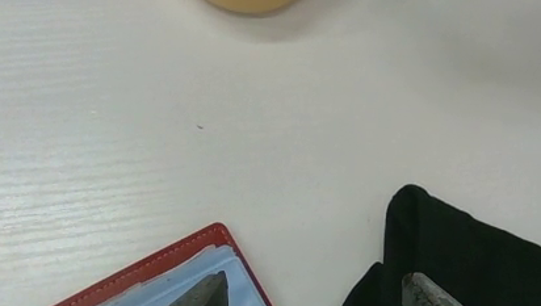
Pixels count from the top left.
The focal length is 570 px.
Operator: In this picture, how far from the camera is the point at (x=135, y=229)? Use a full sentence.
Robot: Relative to the camera, the point at (x=135, y=229) sits at a depth of 27.1 cm.
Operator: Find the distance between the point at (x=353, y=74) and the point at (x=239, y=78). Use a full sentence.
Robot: Between the point at (x=353, y=74) and the point at (x=239, y=78), the distance is 6.7 cm.
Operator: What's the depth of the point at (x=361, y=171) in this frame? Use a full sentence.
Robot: The point at (x=361, y=171) is at a depth of 30.9 cm.
